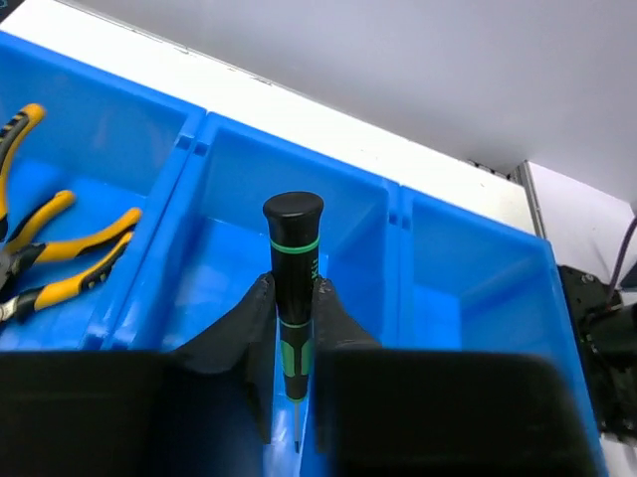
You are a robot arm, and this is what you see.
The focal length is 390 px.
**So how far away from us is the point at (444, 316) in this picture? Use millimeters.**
395

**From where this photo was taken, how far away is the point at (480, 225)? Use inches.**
12.4

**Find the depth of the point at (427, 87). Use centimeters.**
52.1

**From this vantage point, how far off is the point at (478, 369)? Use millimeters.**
33

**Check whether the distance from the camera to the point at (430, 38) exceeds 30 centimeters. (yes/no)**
yes

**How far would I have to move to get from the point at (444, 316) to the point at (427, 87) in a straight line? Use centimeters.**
31.0

